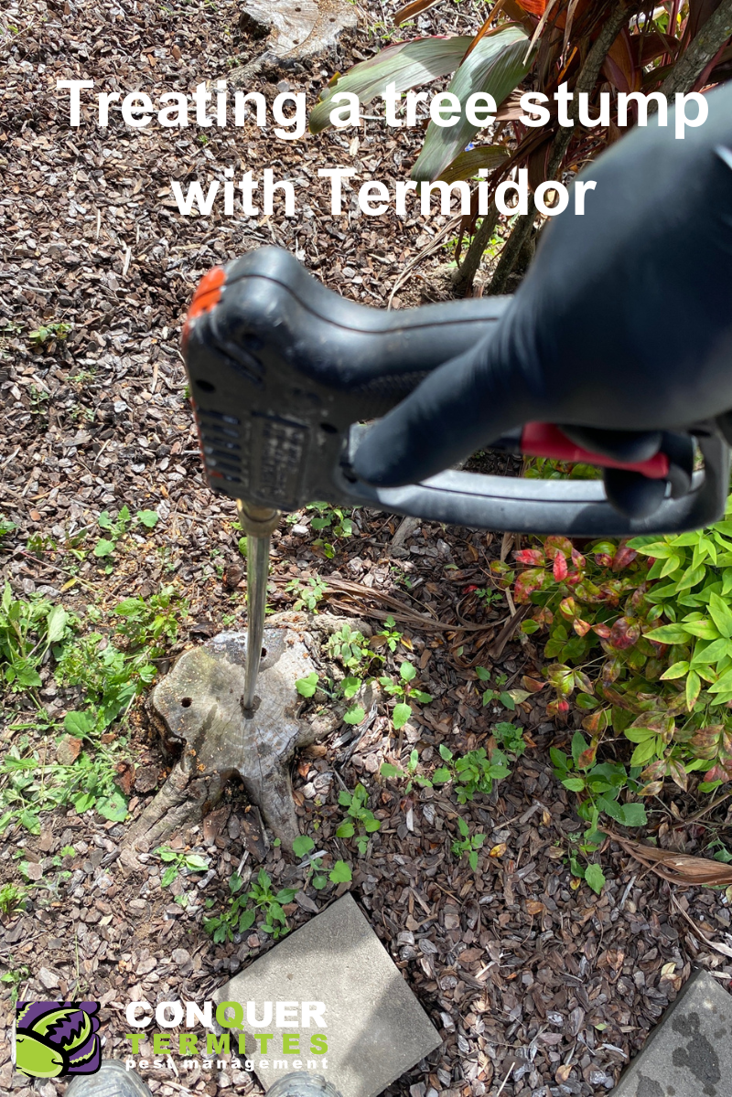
**Question:** Between the small leafy plant at <249, 914> and the tree stump at <236, 730>, what's the distance (feet)? Digits only.
**Answer:** 1.0

**Question:** What depth would a depth sensor at the camera report for point <0, 867> (feet)? Digits only.
**Answer:** 5.5

**Question:** Depth check: which is nearer the camera, the long drill bit at <256, 587> or the small leafy plant at <249, 914>?
**Answer:** long drill bit

**Question:** How far is the tree stump at <236, 730> from me, looking through this camera (feet)? Digits only.
**Answer:** 5.6

**Question:** the depth at point <366, 183> (feet)? Digits only.
**Answer:** 7.5

**Question:** please estimate depth for point <455, 509>
I need it in feet. Digits only.
**Answer:** 3.6

**Question:** What's the range from the camera to point <91, 888> (feet)? Digits only.
**Answer:** 5.5

